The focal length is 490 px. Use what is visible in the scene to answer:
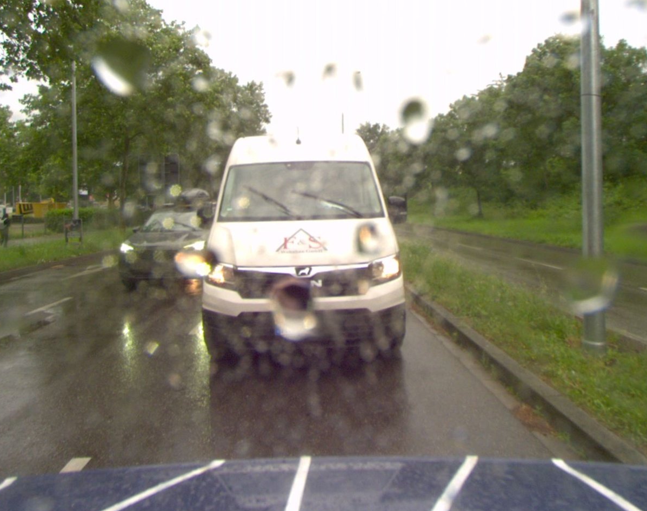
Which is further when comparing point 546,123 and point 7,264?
point 546,123

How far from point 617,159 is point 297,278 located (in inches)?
840

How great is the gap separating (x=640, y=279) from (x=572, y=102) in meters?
13.5

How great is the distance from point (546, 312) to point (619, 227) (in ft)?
73.7

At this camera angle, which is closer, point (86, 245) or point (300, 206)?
point (300, 206)

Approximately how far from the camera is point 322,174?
574 cm

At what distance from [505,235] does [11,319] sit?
2244cm

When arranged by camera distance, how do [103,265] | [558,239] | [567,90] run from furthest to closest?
[567,90] > [558,239] > [103,265]

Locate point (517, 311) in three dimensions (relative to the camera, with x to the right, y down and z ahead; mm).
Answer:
(2435, 686, 6413)

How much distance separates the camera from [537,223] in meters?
30.6

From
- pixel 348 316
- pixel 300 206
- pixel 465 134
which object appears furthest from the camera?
pixel 465 134

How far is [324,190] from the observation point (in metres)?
6.47

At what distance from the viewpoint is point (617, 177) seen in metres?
22.0

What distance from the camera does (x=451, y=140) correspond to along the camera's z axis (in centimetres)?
3695

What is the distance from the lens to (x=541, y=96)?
76.7 feet

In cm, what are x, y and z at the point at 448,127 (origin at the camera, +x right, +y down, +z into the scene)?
(937, -975, 3701)

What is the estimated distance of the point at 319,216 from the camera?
20.7 ft

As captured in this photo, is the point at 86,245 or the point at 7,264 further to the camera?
the point at 86,245

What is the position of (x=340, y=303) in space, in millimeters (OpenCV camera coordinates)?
(139, 421, 4504)

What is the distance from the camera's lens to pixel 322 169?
580cm

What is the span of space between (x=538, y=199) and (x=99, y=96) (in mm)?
35904

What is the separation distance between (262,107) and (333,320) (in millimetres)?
47788

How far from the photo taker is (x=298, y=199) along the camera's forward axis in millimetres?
6486
